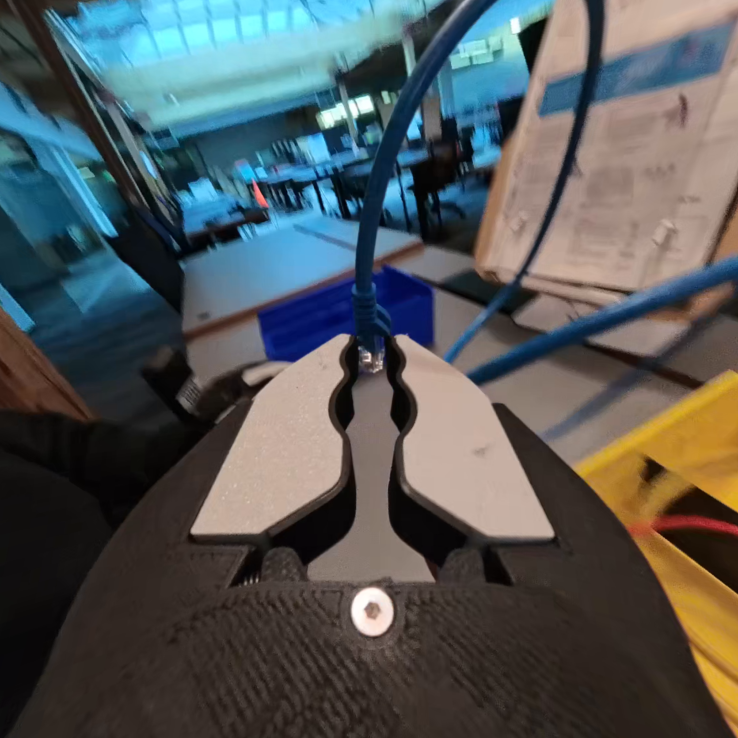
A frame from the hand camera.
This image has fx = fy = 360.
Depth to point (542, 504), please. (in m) Point (542, 504) sits about 0.07 metres away.
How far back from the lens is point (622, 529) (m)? 0.06 metres from the camera.
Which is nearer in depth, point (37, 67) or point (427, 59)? Point (427, 59).
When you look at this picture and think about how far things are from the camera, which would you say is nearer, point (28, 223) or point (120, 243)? Point (120, 243), by the look of it.
